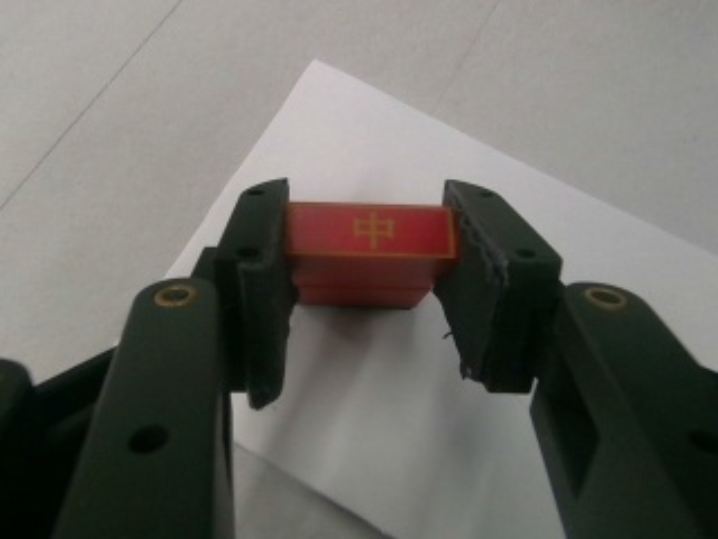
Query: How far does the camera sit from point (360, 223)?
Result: 4.0 inches
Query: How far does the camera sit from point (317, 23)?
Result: 6.3 inches
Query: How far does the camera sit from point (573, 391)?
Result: 3.1 inches
